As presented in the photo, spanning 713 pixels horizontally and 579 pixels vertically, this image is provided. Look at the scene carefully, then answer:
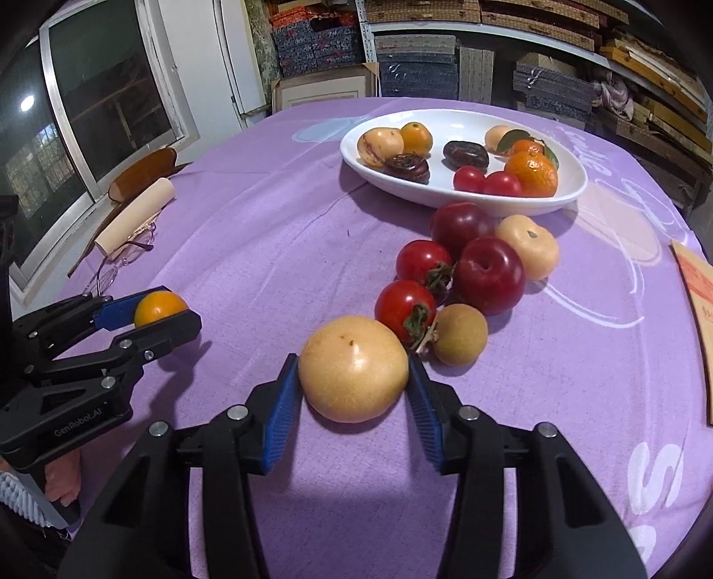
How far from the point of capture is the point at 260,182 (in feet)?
0.966

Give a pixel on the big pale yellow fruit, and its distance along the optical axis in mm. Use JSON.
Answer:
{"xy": [353, 369], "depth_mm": 95}

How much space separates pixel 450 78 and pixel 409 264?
52.63 inches

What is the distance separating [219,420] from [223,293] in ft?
0.430

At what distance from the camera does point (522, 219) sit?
0.142 meters

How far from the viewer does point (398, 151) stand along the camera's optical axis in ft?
0.738

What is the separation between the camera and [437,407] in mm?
77

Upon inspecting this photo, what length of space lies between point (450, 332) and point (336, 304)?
0.071 meters

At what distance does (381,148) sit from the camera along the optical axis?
0.220m

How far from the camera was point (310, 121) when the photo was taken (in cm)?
47.7

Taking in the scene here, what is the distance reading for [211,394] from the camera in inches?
5.18

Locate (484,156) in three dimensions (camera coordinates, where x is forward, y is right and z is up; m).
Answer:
(0.214, 0.124, 0.130)

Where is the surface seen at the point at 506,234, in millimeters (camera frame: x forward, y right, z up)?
(140, 90, 34)

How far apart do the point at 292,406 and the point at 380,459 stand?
46 mm

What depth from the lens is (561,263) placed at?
0.505 ft

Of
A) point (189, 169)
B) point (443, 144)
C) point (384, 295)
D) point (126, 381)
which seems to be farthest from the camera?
point (189, 169)

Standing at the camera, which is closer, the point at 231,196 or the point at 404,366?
the point at 404,366

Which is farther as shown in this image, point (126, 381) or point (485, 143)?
point (485, 143)

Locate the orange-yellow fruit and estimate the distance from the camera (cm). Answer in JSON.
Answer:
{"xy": [159, 307], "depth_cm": 12.7}
